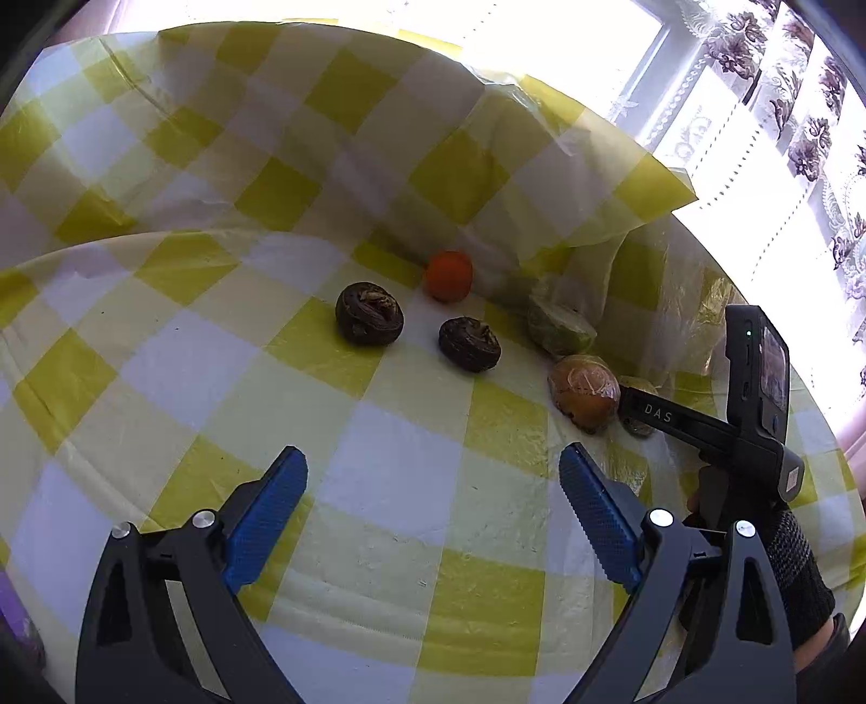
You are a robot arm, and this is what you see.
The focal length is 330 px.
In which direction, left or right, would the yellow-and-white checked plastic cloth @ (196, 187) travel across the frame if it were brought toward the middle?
right
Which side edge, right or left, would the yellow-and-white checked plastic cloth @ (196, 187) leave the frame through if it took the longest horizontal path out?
right
